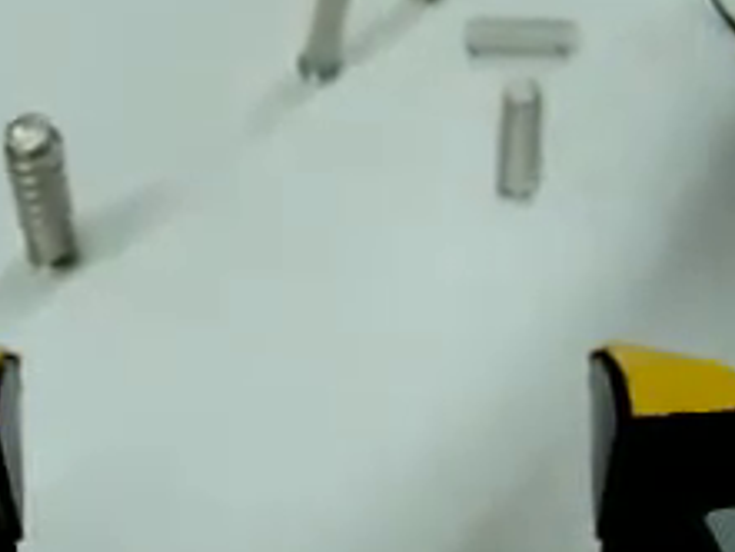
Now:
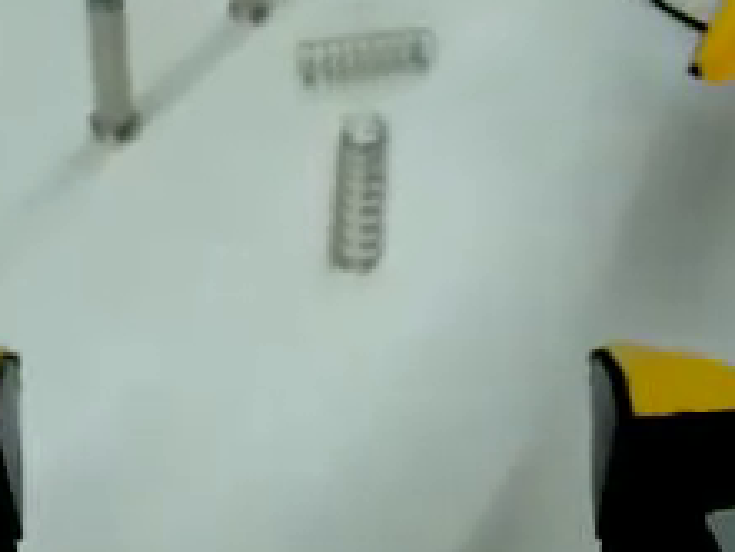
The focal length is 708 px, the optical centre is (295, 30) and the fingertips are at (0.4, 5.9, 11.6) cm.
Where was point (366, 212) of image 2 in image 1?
[527, 156]
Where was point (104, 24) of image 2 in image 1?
out of view
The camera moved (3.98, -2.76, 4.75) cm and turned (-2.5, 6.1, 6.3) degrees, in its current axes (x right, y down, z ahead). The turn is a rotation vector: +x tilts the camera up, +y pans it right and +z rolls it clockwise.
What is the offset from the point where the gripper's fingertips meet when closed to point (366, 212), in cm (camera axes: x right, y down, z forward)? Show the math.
Same point in image 1: (527, 156)
Lens distortion: small
With the camera's turn undone = (527, 156) rotated by (2.5, -6.1, -6.3) degrees = (455, 100)
Shift in y = 100 - 212 = -112 px
Pixels from centre = 100 - 30 = 70 px
Depth = (focal length * move down - pixels from centre * move ahead) / shift = (708 * (-2.76) - 70 * 4.75) / (-112) = (-1954.08 - 332.5) / (-112) = -2286.58 / (-112) = 20.4 cm
Right of the camera: about 2.1 cm
Down from the camera: about 5.4 cm
Offset = (right, down, depth) - fingertips = (2.1, 5.4, 20.4) - (0.4, 5.9, 11.6) = (1.7, -0.5, 8.8) cm
Would closing now pinch that exact spot? no
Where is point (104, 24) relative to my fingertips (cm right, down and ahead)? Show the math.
Same point in image 1: out of view, so can't triangulate
Estimated depth: about 19.3 cm
Right of the camera = (x - centre x) * depth / focal length = (104 - 295) * 19.3 / 708 = -5.2 cm
Down from the camera = (y - centre y) * depth / focal length = (24 - 30) * 19.3 / 708 = -0.2 cm
Offset = (right, down, depth) - fingertips = (-5.2, -0.2, 19.3) - (0.4, 5.9, 11.6) = (-5.6, -6.1, 7.7) cm
Would closing now pinch that exact spot? no
